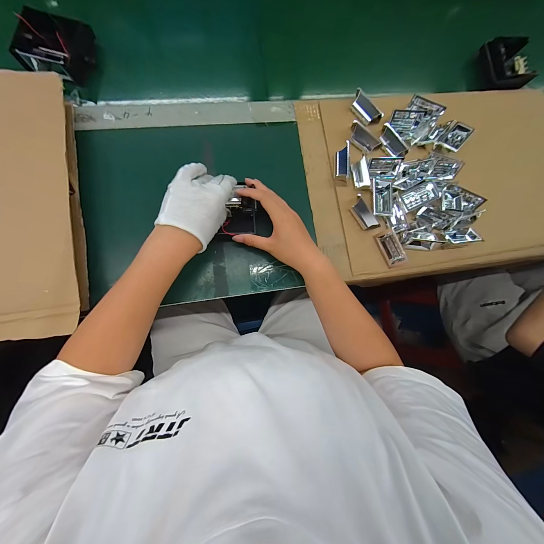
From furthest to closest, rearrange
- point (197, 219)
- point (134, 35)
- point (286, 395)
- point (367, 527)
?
point (134, 35), point (197, 219), point (286, 395), point (367, 527)

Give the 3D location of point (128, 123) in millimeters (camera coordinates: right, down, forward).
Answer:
(-242, -250, 423)

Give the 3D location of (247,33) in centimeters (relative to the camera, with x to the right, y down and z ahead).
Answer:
(-13.2, -129.0, 135.8)

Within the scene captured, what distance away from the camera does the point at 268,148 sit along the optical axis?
1.456 ft

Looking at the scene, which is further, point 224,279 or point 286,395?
point 224,279

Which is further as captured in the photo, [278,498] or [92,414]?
[92,414]

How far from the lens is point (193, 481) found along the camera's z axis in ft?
0.623

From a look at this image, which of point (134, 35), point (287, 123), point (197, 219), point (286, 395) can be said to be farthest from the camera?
point (134, 35)

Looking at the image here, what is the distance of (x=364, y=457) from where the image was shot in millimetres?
214

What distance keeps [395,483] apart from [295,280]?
27.8 cm

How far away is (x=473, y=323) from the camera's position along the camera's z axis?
2.234 ft

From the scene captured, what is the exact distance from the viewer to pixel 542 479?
3.353 ft

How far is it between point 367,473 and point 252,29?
6.167 feet

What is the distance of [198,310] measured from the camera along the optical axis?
57.1 centimetres

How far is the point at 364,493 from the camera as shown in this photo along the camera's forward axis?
188 mm

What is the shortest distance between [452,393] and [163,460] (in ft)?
1.205

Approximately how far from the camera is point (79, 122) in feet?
1.339

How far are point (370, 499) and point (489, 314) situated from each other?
2.279 feet

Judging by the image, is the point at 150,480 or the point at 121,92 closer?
the point at 150,480

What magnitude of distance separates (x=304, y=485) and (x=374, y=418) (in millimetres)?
105

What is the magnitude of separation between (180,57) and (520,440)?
8.045 ft

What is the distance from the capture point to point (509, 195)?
1.823 ft

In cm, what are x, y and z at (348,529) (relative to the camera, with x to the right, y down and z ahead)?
(5.2, 17.5, 17.1)
